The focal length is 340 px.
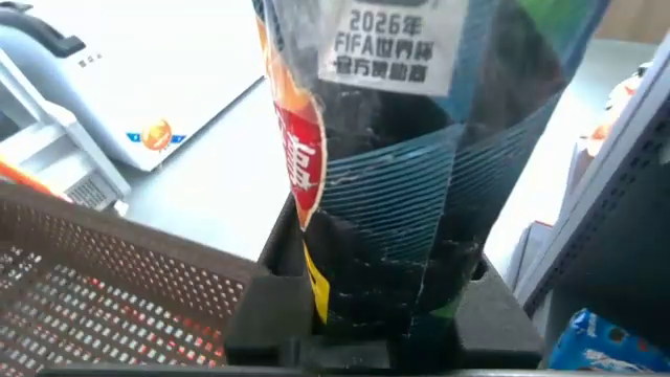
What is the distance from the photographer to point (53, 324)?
0.329 meters

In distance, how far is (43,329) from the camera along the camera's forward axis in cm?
32.6

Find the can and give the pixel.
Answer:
[420,179]

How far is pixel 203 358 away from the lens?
29.2cm
